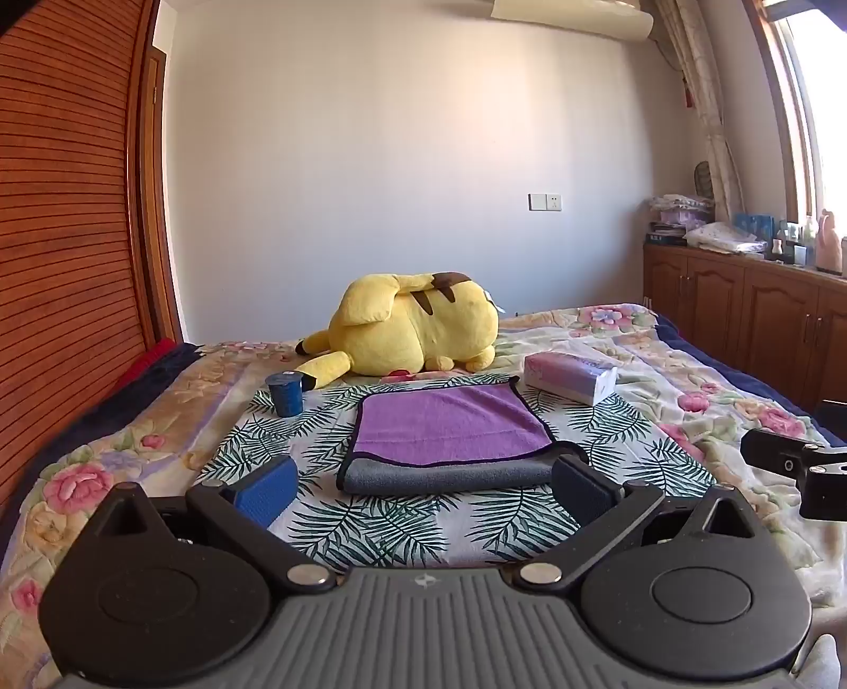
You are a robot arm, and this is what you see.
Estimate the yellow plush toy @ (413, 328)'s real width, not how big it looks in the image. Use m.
Best guess: 0.221 m.

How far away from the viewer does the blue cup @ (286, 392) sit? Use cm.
Somewhere near 64.4 cm.

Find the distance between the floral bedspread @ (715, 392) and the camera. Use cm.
66.0 cm or so.

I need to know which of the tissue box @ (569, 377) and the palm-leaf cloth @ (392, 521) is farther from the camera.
My answer is the tissue box.

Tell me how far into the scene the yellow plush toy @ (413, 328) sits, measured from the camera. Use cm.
The yellow plush toy @ (413, 328) sits about 87.0 cm away.

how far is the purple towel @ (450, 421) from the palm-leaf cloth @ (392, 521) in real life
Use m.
0.239 m or so.

